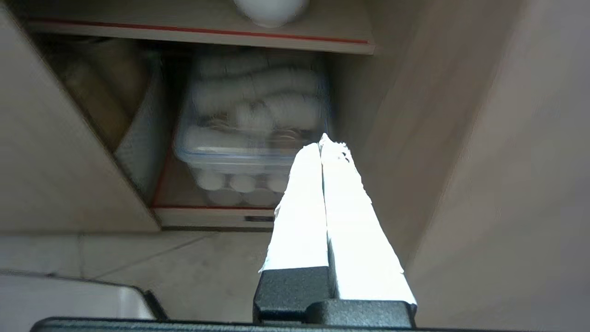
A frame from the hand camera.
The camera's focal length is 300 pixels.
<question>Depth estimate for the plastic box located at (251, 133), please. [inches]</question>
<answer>24.2 inches.</answer>
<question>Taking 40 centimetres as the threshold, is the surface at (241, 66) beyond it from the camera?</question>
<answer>Yes.</answer>
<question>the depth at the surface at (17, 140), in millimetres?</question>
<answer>418 millimetres.</answer>
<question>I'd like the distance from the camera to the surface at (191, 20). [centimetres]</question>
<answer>43.6 centimetres.</answer>
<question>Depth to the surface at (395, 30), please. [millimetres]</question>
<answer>371 millimetres.</answer>
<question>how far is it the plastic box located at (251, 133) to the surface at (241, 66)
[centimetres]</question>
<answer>19.4 centimetres.</answer>
